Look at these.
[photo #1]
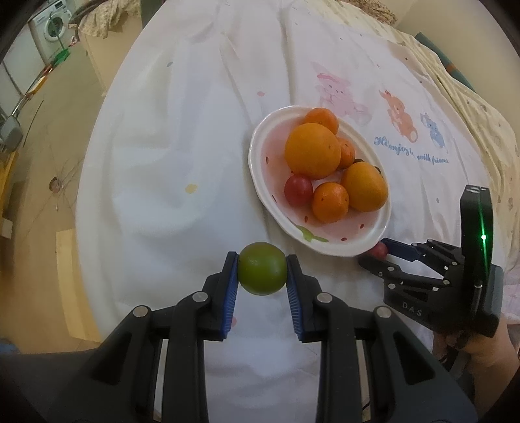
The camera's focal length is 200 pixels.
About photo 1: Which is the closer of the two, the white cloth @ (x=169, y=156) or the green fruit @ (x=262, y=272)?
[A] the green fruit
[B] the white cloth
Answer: [A] the green fruit
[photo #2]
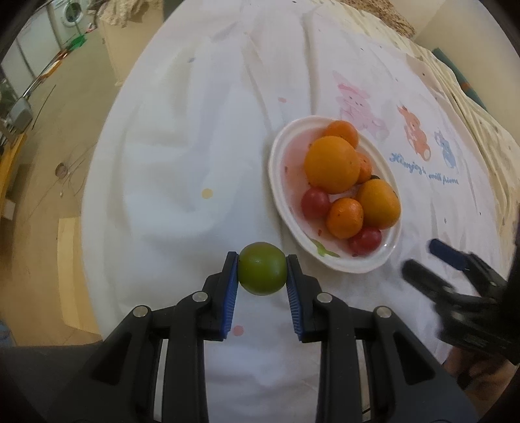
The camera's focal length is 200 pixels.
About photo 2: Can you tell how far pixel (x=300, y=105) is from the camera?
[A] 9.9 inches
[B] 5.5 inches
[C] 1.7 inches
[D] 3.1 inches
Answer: [A] 9.9 inches
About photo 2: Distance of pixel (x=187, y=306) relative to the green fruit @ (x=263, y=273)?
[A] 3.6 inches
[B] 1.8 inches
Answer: [B] 1.8 inches
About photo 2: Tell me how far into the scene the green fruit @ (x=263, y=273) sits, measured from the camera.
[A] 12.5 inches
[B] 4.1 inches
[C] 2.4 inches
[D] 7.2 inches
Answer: [B] 4.1 inches
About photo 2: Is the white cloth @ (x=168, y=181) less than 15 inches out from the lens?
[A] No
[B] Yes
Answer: [B] Yes
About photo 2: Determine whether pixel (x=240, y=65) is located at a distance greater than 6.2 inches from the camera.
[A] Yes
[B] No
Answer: [A] Yes
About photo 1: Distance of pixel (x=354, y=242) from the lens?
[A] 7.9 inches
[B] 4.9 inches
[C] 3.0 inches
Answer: [A] 7.9 inches
